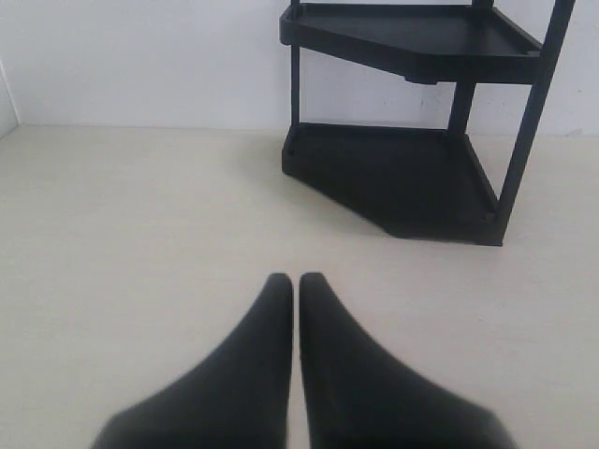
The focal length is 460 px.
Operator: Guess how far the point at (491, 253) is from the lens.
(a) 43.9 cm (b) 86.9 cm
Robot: (a)
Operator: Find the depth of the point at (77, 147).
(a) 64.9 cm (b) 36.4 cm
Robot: (a)
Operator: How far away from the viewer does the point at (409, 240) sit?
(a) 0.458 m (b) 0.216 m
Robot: (a)
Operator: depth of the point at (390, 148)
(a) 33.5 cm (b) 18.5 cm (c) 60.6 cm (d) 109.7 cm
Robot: (c)
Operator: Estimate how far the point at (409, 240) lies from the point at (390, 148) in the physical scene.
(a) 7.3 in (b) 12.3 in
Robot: (a)
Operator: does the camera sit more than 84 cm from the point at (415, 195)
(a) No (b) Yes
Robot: (a)
